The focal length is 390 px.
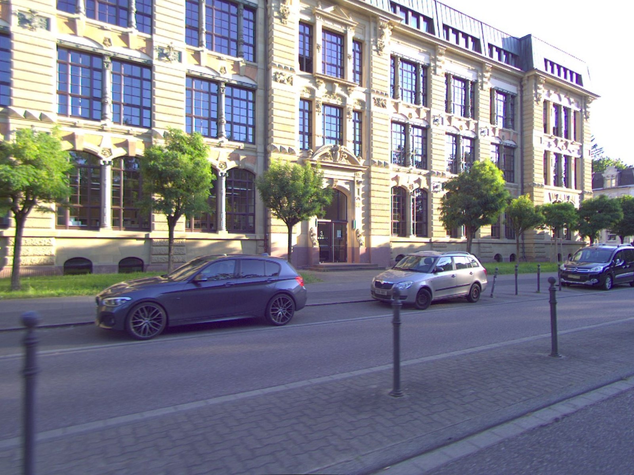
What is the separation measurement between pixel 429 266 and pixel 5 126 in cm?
1779

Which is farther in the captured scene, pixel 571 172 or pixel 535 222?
pixel 571 172

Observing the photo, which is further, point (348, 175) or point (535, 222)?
point (535, 222)

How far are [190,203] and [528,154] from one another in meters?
32.5

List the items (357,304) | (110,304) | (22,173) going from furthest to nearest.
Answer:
(22,173) > (357,304) > (110,304)

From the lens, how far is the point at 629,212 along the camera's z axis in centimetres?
3259

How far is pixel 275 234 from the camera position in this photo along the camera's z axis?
870 inches

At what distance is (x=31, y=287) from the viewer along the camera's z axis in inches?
448

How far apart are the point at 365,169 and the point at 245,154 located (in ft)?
27.2

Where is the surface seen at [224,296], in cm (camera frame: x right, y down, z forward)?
(-181, 111, 760)

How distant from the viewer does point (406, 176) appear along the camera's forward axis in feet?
93.7

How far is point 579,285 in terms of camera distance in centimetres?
1626

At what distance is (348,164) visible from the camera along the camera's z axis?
24783 millimetres

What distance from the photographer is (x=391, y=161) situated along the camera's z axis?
1118 inches

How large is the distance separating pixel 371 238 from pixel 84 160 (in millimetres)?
17376

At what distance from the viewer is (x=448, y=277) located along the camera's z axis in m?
11.5

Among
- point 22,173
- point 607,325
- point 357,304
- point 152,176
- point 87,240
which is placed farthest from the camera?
point 87,240

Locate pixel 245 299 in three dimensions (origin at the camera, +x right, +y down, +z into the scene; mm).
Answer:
(-1447, 1216, 7900)

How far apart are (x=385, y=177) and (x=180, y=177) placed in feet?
52.7

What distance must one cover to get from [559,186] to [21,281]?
42115mm

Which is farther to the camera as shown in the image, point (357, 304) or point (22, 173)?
point (22, 173)

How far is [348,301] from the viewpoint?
36.2 feet

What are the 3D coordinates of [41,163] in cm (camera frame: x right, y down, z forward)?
(-854, -220, 1189)
